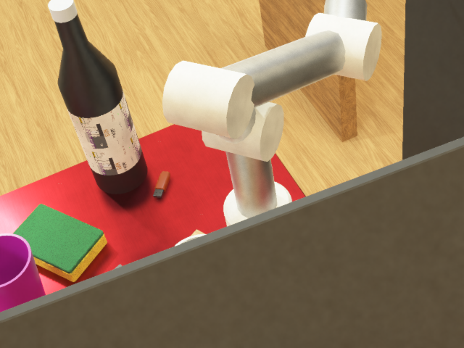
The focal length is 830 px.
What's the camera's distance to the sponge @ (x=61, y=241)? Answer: ~1087 millimeters
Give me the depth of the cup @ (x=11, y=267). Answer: ~1035 millimeters
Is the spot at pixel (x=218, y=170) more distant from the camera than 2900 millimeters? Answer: no
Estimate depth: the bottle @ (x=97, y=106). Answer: ~1040 millimeters
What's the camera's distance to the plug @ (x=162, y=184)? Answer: ~1151 millimeters
